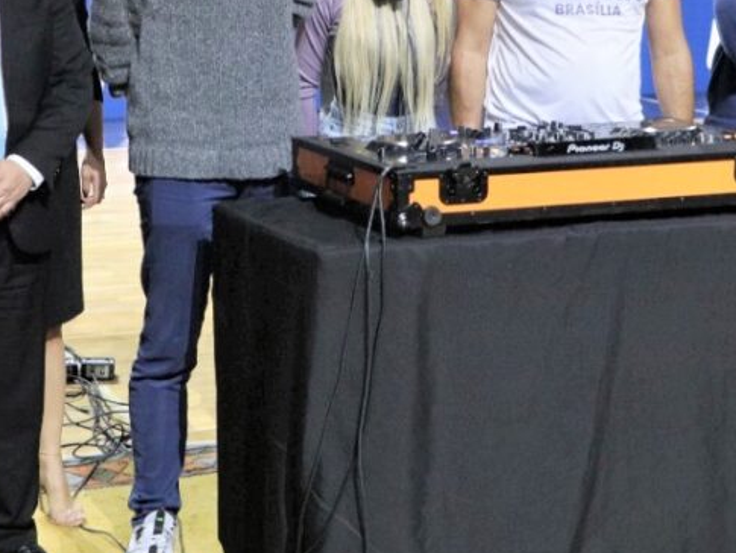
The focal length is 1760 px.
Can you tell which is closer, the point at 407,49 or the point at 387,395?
the point at 387,395

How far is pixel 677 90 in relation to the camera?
4.07 metres

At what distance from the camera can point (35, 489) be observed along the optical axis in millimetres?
3830

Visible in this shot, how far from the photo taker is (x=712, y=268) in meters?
3.38

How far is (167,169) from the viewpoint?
365 cm

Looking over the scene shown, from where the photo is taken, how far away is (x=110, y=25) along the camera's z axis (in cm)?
365

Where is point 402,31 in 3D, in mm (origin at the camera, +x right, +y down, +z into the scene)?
(84, -586, 4191)

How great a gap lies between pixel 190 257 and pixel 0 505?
68 centimetres

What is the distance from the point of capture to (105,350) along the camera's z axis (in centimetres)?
566

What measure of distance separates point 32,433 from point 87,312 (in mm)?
2368

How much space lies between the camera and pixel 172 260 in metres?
3.72

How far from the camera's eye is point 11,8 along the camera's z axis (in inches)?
140

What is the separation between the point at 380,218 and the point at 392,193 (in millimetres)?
50

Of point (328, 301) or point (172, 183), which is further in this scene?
point (172, 183)

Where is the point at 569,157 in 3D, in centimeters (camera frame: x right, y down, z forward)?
(37, -22, 325)

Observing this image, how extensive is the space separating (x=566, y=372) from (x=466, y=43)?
38.5 inches

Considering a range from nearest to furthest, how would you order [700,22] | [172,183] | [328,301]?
[328,301]
[172,183]
[700,22]

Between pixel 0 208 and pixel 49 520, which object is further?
pixel 49 520

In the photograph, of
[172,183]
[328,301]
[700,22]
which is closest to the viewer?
[328,301]

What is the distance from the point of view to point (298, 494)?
3220 millimetres

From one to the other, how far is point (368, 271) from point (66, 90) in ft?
3.08

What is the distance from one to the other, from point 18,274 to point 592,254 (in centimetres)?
120

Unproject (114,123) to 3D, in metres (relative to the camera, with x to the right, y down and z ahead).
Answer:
(-1.46, -0.88, 10.06)
